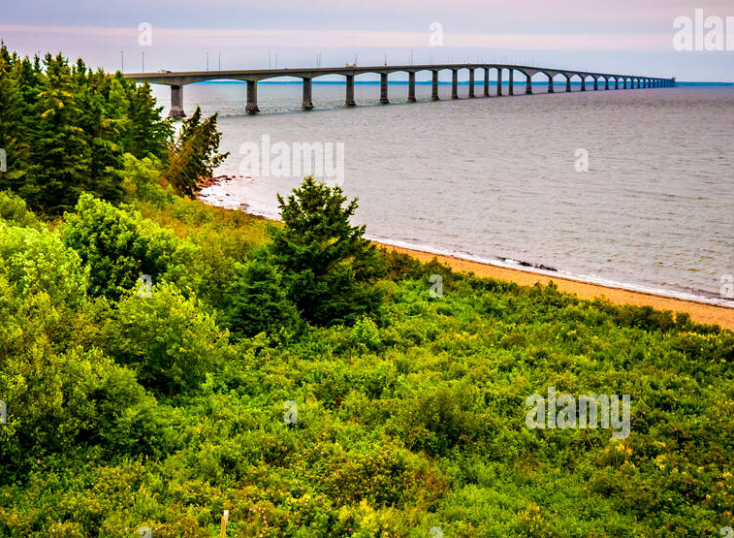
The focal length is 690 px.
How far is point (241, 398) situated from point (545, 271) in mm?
26821

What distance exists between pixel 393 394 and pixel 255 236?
18303mm

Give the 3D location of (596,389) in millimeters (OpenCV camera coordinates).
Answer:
(7303, 3802, 23621)

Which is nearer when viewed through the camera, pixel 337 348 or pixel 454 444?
pixel 454 444

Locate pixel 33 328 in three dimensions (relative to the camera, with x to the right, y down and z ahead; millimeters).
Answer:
(-8944, 1606, 17843)

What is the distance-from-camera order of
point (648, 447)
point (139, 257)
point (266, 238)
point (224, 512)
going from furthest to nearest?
point (266, 238) > point (139, 257) > point (648, 447) > point (224, 512)

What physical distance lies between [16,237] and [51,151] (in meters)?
21.2

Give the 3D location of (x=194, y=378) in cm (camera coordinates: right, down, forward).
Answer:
(-572, 360, 2263)

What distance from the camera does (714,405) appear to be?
22680 millimetres

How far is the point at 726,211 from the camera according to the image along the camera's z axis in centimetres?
6054

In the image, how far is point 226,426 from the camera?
1967 centimetres

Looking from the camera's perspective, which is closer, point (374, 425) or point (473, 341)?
point (374, 425)

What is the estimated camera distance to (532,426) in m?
20.8

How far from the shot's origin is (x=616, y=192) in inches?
2799

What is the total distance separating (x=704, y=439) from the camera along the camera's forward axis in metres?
20.4

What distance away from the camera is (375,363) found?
25.0 metres

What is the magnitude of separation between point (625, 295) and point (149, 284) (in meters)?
25.8

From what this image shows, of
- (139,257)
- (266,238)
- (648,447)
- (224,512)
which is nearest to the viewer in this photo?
(224,512)

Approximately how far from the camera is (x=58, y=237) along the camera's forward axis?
2496cm

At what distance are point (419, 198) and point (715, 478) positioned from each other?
51561 millimetres

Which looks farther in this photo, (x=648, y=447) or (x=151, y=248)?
(x=151, y=248)

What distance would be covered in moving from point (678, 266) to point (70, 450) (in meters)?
38.2

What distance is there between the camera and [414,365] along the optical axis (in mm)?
24967
